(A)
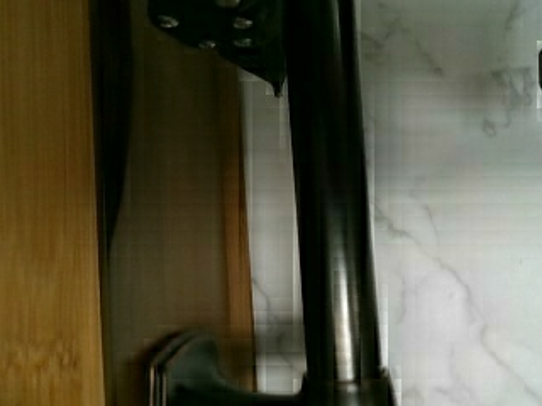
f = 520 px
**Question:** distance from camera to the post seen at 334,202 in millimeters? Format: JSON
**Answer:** {"value_mm": 143}

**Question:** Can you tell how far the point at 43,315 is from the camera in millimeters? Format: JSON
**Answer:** {"value_mm": 111}

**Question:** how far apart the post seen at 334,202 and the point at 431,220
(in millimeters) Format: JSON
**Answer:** {"value_mm": 92}

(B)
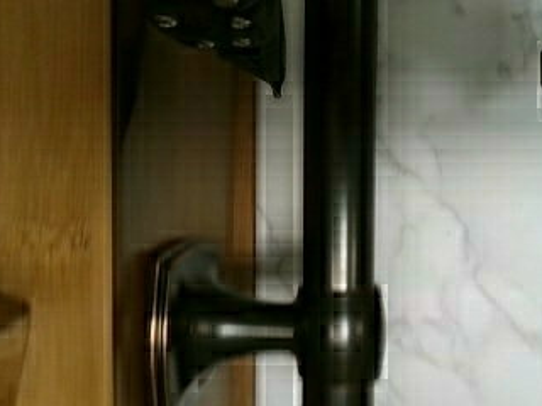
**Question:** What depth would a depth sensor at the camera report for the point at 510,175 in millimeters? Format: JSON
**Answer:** {"value_mm": 214}

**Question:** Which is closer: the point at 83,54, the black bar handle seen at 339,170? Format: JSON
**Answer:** {"value": "point at 83,54"}

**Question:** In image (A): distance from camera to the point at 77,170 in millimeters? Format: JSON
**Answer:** {"value_mm": 112}

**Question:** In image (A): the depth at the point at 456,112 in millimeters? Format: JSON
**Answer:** {"value_mm": 219}

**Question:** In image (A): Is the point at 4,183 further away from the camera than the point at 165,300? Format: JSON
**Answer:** {"value": false}

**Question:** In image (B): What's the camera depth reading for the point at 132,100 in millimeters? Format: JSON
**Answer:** {"value_mm": 126}

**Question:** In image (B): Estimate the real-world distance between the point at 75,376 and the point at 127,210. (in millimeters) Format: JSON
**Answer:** {"value_mm": 38}

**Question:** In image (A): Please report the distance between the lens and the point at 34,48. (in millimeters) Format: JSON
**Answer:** {"value_mm": 116}

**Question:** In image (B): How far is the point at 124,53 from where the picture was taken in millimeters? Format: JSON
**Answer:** {"value_mm": 120}

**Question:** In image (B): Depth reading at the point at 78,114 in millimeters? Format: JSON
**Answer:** {"value_mm": 115}

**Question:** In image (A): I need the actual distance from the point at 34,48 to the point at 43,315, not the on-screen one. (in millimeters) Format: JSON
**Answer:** {"value_mm": 56}

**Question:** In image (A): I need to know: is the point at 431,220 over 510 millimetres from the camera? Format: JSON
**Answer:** {"value": false}

